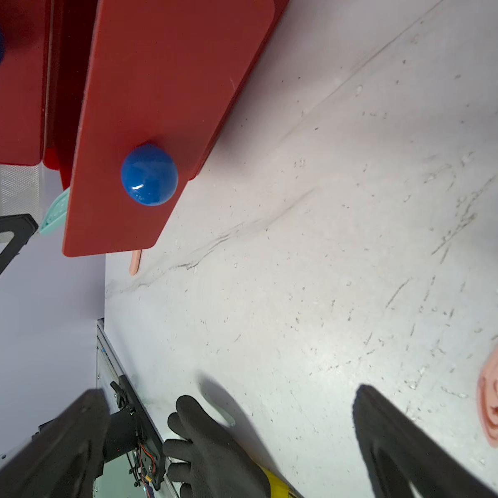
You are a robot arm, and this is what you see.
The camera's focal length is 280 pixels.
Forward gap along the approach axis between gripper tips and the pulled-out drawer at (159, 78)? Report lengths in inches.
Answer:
About 3.5 inches
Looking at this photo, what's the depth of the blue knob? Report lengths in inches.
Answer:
About 6.1 inches
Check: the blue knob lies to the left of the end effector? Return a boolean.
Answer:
True
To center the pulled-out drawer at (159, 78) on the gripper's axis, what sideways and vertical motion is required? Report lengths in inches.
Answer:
Left: 1.3 inches, up: 3.7 inches
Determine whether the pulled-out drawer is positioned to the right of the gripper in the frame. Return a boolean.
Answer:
False
